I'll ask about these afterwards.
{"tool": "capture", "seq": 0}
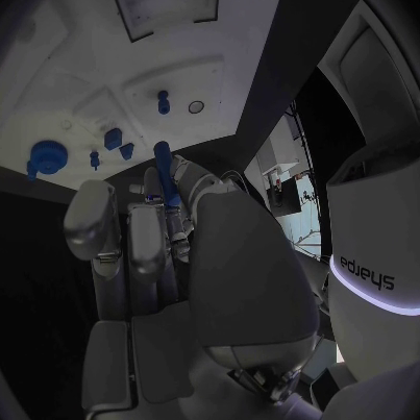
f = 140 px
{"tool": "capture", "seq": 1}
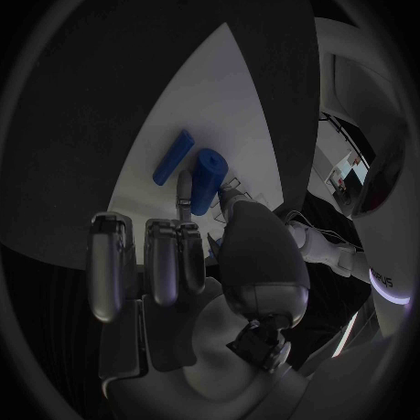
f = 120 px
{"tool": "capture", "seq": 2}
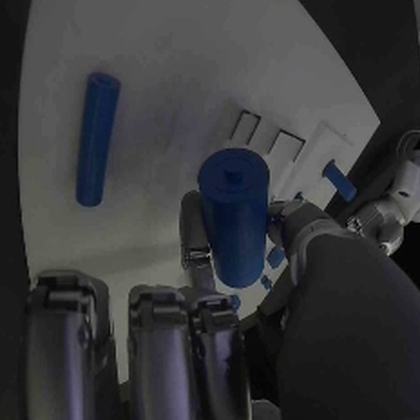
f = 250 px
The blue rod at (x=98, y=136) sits 4 inches from the camera.
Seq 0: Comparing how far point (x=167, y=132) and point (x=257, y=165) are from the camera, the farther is point (x=257, y=165).
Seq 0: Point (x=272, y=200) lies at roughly 69 inches from the camera.
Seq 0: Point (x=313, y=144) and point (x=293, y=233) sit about 123 inches from each other.
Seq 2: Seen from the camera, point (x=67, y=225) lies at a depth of 5 inches.
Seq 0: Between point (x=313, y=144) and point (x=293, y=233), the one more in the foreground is point (x=313, y=144).
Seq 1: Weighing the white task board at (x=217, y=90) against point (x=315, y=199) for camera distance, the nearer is the white task board at (x=217, y=90).
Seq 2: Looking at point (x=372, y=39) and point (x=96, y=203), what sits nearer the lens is point (x=96, y=203).
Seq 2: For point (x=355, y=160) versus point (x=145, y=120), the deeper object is point (x=355, y=160).
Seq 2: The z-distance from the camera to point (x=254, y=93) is 6 inches.
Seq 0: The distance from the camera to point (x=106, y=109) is 5 inches.
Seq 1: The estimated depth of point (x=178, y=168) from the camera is 5 inches.
